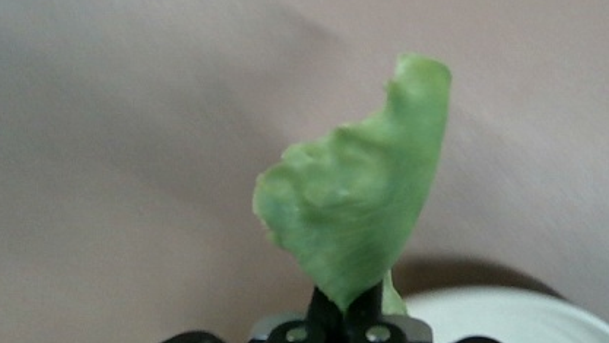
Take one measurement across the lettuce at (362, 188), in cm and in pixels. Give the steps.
Physical span ≈ 5.3 cm
Opposite edges: (292, 255), (448, 109)
Span in pixels = √((448 - 292)² + (255 - 109)²) = 214 px
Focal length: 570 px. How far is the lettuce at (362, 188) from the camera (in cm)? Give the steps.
Distance from the camera = focal length × physical span / span in pixels = 570 × 5.3 / 214 = 14.1 cm
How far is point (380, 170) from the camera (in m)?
0.137
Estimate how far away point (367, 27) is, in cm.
22.8
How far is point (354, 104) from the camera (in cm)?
22.9
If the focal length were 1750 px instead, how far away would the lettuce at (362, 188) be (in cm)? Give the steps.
Distance from the camera = focal length × physical span / span in pixels = 1750 × 5.3 / 214 = 43.3 cm
